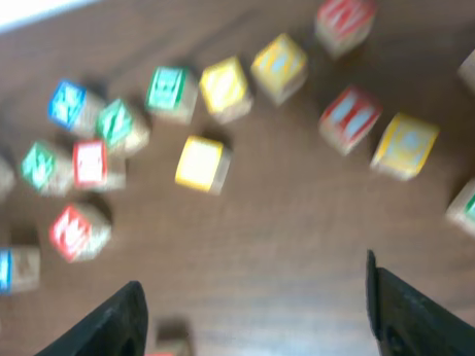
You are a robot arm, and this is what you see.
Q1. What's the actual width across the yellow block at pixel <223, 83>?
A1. The yellow block at pixel <223, 83>: about 0.034m.

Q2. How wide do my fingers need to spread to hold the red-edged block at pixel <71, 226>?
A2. 0.033m

